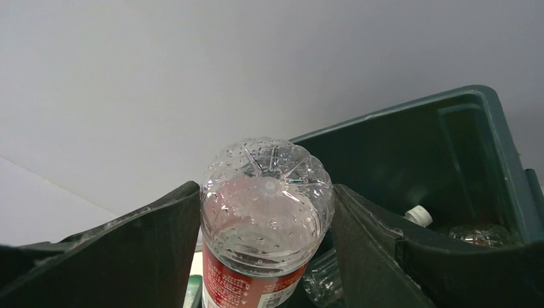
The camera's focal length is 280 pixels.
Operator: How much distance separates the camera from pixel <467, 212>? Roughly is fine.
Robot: 0.39 meters.
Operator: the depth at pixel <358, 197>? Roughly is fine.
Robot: Roughly 0.12 meters from the viewpoint.
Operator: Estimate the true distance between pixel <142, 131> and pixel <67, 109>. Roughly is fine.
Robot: Best guess: 0.16 meters.
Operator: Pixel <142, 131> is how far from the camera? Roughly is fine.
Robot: 0.62 meters, roughly.
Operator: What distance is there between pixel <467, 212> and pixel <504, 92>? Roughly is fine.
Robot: approx 0.18 meters
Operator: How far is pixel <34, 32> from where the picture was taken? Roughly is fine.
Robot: About 0.47 meters.
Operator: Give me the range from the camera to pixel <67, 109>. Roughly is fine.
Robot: 0.60 meters or so.
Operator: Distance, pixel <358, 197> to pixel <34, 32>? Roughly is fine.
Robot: Around 0.60 meters, point to point.
